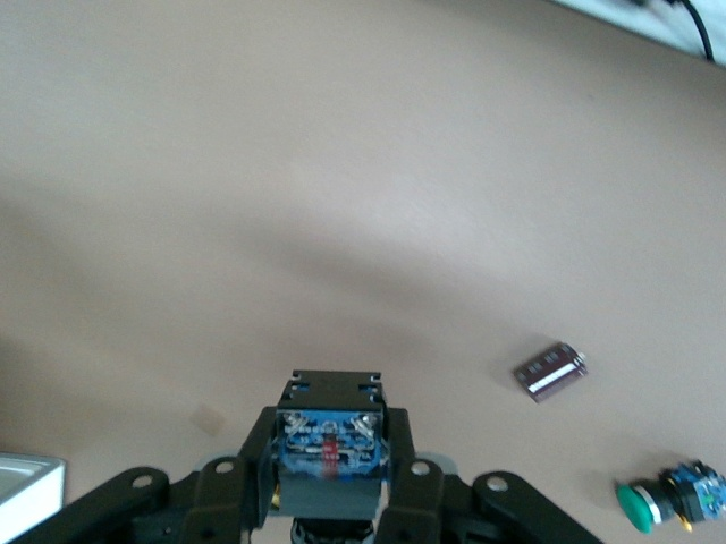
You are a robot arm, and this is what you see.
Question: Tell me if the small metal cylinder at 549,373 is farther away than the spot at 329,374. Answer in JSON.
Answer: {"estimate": true}

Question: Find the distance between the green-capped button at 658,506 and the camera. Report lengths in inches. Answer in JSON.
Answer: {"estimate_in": 14.4}

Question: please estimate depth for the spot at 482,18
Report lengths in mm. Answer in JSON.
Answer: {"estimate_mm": 364}

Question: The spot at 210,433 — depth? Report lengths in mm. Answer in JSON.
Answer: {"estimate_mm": 419}

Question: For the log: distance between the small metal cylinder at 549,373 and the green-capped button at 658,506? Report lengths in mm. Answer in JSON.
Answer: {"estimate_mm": 147}

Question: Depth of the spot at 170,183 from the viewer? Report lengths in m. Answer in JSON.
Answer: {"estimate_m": 0.399}

